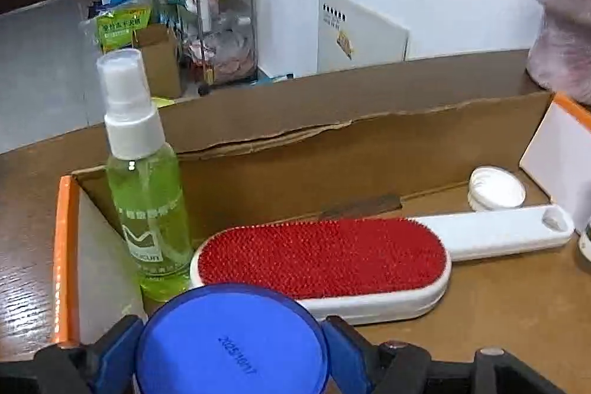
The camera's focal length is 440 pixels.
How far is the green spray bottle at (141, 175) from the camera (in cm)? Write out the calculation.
Real size ≈ 3.0 cm
Edge pixels: (109, 183), (178, 166)
Size in pixels = √((178 - 109)² + (183 - 166)²) = 71 px
Depth = focal length × real size / size in pixels = 440 × 3.0 / 71 = 18.6 cm
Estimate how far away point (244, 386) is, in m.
0.126
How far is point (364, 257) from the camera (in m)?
0.206
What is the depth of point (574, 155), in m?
0.237
